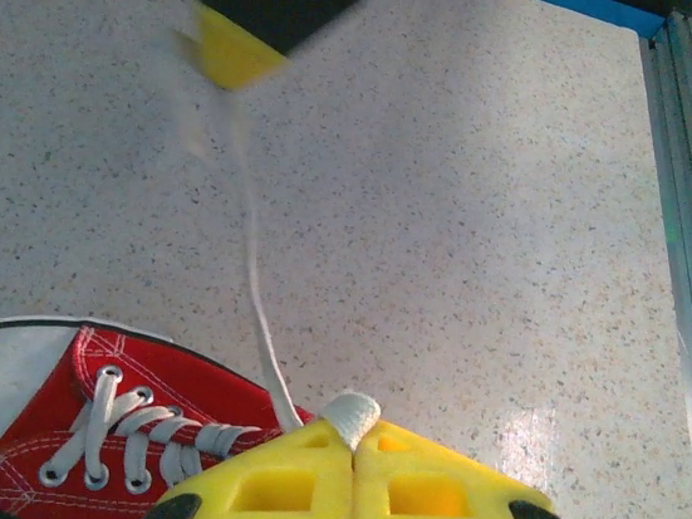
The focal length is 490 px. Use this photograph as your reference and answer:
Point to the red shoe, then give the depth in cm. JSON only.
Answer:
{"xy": [83, 439], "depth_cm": 18.3}

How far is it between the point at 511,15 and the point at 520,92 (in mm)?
125

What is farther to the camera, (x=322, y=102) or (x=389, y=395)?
(x=322, y=102)

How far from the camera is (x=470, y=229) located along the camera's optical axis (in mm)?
332

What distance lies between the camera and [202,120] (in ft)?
1.132

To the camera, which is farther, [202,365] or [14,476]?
[202,365]

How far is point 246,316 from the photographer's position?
27.0 centimetres

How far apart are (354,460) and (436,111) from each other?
362mm

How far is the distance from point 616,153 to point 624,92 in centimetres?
9.4

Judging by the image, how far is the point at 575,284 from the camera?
32.1cm

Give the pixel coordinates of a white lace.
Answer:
(258, 307)

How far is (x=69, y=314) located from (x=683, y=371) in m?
0.359

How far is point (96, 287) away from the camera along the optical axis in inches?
10.38

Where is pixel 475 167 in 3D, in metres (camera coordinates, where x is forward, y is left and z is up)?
(0.366, -0.097, 0.068)

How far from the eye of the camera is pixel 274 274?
28.7cm

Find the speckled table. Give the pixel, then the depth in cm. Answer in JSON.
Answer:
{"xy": [485, 219], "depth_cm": 33.9}

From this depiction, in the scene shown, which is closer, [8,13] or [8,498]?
[8,498]

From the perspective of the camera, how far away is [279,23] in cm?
16.3

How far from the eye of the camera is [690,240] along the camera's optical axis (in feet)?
1.196

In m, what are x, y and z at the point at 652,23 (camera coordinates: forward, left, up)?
(0.569, -0.358, 0.275)
